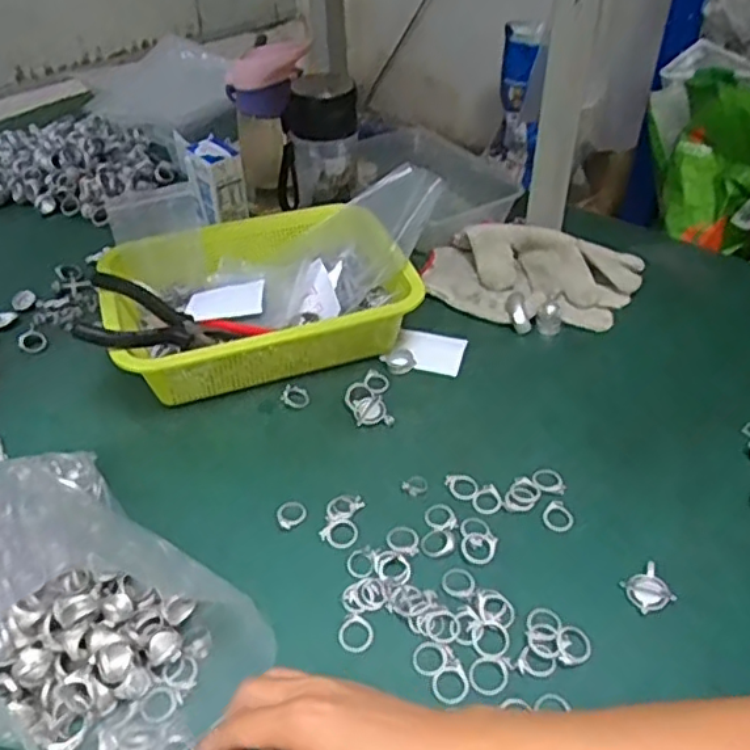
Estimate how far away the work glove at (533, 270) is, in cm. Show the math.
Endpoints: (424, 267), (641, 284)
Actual size ≈ 21.9 cm
Size in the image = √((641 - 424)² + (284 - 267)²) = 218 px
Focal length ≈ 740 px
Depth = focal length · actual size / size in the image = 740 · 21.9 / 218 = 74.3 cm
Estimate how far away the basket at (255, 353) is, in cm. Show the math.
Endpoints: (107, 353), (423, 284)
Actual size ≈ 29.9 cm
Size in the image = √((423 - 107)² + (353 - 284)²) = 323 px
Depth = focal length · actual size / size in the image = 740 · 29.9 / 323 = 68.5 cm
